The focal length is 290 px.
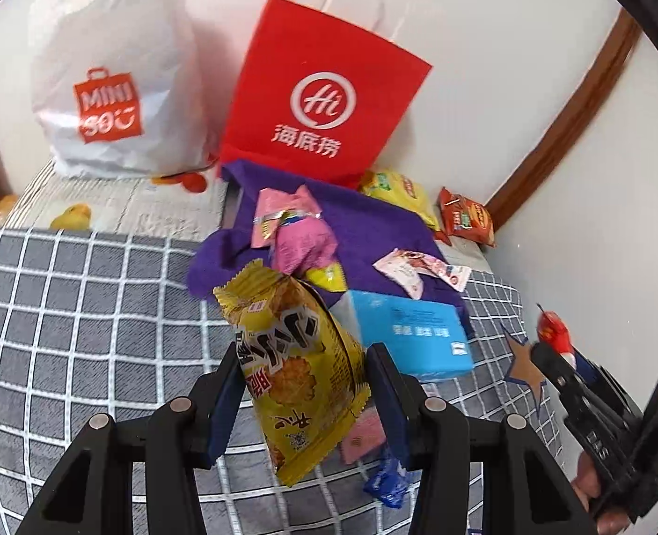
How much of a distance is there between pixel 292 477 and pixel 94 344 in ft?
0.672

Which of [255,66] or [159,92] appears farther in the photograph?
[255,66]

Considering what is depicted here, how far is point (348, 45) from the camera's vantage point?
276 mm

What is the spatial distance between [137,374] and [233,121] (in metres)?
0.319

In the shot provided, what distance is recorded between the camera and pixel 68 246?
0.201 meters

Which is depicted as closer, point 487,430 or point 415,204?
point 487,430

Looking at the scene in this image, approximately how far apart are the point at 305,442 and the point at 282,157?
380 millimetres

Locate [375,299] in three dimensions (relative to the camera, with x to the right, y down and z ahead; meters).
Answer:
(0.045, 0.030, 0.277)

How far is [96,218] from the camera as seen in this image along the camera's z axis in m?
0.252

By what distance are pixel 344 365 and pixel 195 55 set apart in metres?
0.383

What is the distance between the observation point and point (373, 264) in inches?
15.74

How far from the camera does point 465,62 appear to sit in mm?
388

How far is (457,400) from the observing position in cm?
31.6

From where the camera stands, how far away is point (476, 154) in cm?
57.6

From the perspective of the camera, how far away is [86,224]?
9.45 inches

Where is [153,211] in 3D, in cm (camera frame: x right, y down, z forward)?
(-20.9, -7.0, 29.7)

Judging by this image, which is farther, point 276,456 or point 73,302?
point 73,302
